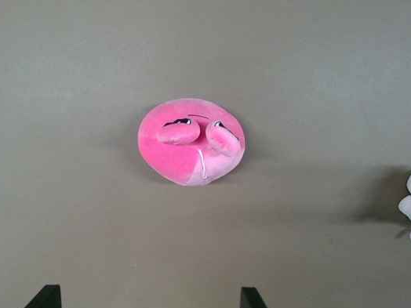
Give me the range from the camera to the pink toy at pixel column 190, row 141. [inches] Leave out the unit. 17.4
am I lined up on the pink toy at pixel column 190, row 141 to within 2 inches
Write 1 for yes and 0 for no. 0
